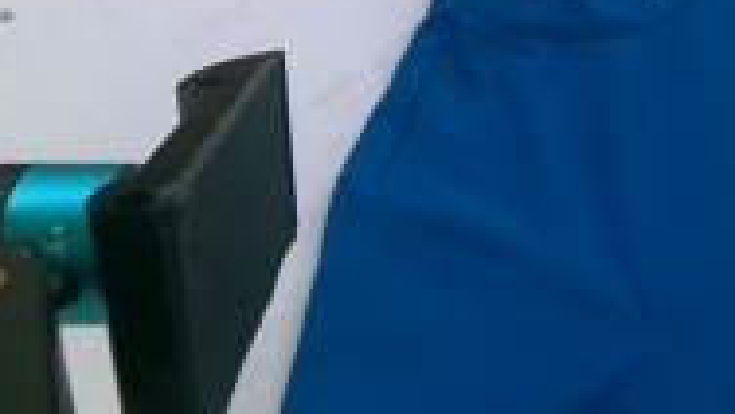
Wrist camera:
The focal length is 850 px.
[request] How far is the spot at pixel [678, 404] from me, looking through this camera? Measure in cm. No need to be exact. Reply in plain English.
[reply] Estimated at 20 cm.
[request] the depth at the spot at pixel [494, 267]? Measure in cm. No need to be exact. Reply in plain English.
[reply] It's roughly 22 cm from the lens.
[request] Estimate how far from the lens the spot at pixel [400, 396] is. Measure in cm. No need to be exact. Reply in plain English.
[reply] 20 cm from the camera.
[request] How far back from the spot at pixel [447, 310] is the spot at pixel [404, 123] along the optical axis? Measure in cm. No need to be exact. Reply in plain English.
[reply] 4 cm more distance.
